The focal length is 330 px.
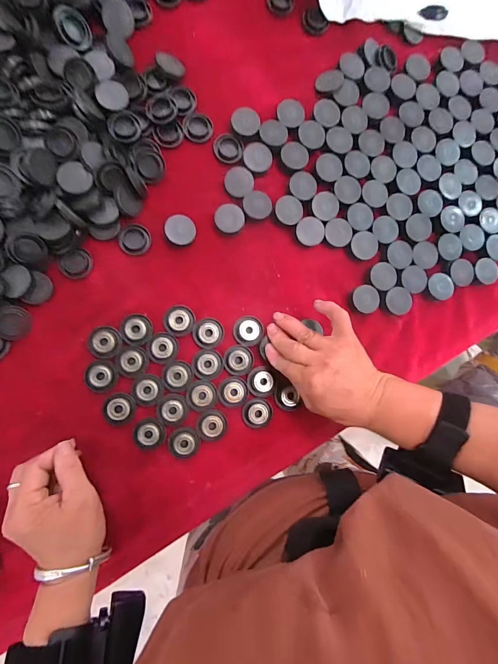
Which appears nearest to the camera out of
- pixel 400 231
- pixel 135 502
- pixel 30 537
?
pixel 30 537

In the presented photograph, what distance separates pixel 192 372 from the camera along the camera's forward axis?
352 mm

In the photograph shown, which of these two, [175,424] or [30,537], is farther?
[175,424]

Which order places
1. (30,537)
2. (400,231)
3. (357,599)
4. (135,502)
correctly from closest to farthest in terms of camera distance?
(357,599) → (30,537) → (135,502) → (400,231)

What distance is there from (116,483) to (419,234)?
0.436 metres

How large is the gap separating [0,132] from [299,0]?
375mm

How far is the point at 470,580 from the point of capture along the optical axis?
16.4 cm

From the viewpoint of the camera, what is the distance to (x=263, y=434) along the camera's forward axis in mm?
363

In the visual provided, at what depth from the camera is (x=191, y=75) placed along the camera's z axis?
376mm

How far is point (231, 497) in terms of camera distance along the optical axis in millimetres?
353

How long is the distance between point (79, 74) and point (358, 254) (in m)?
0.353

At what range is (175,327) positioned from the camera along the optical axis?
1.155ft

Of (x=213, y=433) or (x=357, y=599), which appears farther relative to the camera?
(x=213, y=433)

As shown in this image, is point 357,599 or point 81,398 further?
point 81,398

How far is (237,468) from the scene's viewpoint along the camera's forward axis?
14.10 inches

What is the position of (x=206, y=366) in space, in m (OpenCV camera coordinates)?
(-0.046, 0.038, 0.354)

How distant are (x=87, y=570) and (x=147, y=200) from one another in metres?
0.353

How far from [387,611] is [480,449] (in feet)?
0.488

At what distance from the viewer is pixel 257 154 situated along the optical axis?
0.368m

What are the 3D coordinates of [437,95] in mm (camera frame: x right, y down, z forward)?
(233, -292, 405)

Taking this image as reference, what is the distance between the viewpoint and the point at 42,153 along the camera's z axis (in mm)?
310

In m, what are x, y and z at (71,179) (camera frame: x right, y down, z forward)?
(-0.176, -0.152, 0.327)

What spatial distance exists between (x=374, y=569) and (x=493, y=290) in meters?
0.367
